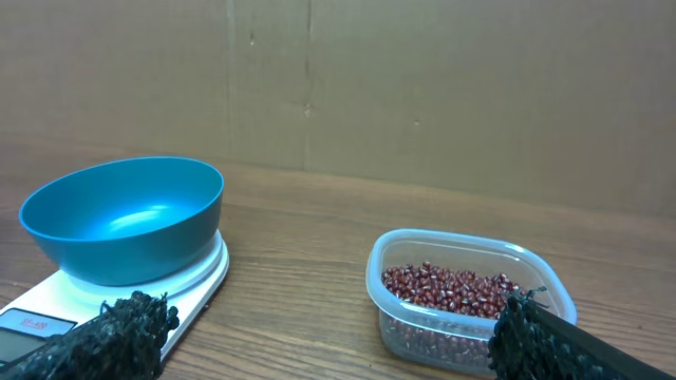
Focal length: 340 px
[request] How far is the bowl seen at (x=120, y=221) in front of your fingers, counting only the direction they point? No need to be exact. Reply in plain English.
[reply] The approach-axis offset between the TCP and the bowl seen at (x=120, y=221) is 25 cm.
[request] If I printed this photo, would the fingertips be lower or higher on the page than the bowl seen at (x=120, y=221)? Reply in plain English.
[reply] The fingertips are lower in the photo.
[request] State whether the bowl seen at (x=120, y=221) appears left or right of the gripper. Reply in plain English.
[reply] To bring the tool in line with the bowl seen at (x=120, y=221), nudge it left.
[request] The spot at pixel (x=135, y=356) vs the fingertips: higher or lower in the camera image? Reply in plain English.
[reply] The spot at pixel (x=135, y=356) is lower in the camera image.
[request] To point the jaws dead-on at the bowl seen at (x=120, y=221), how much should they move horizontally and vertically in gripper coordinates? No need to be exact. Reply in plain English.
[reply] To center the bowl seen at (x=120, y=221) on the tool axis, the gripper moves 24 cm left and 12 cm down.
